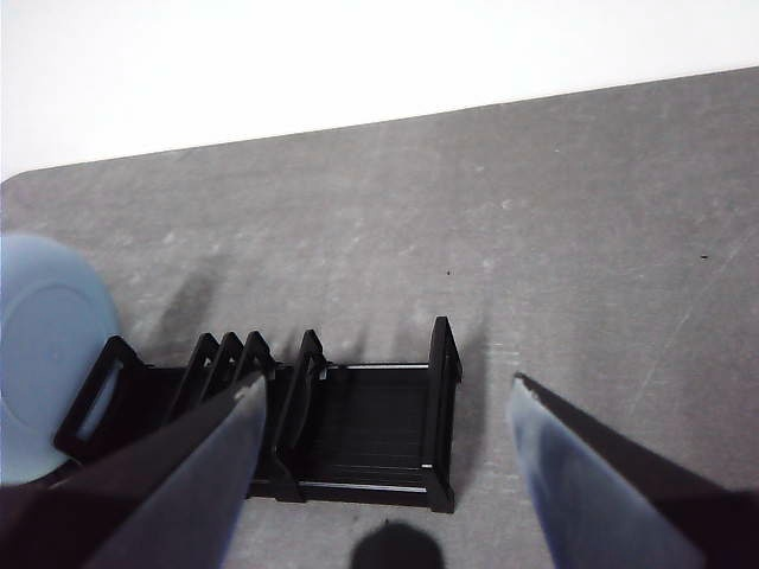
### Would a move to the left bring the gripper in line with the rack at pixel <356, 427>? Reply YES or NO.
YES

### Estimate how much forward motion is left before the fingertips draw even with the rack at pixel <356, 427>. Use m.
0.253

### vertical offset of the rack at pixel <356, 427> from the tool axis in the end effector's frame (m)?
down 0.198

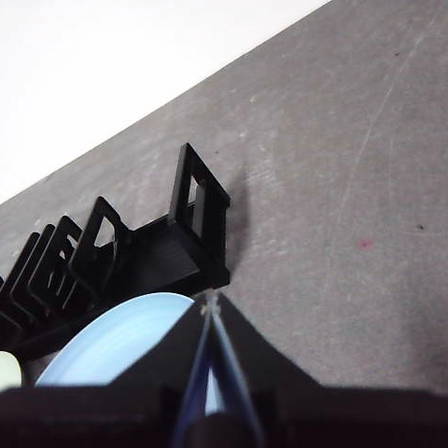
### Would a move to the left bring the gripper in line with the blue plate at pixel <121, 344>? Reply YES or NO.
YES

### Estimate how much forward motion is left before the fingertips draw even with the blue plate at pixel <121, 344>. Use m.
0.173

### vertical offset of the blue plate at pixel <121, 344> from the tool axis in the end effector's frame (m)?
down 0.148

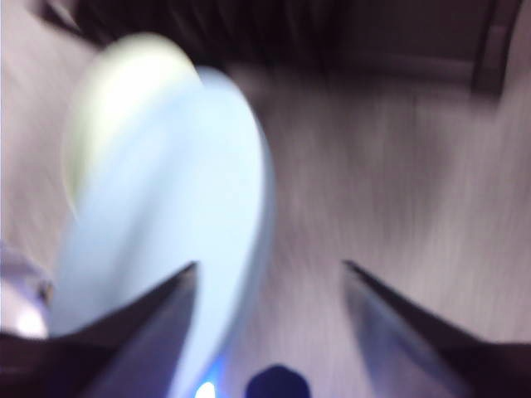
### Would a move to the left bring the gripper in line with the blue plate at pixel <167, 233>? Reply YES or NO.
YES

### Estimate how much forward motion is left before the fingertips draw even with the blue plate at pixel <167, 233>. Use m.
0.111

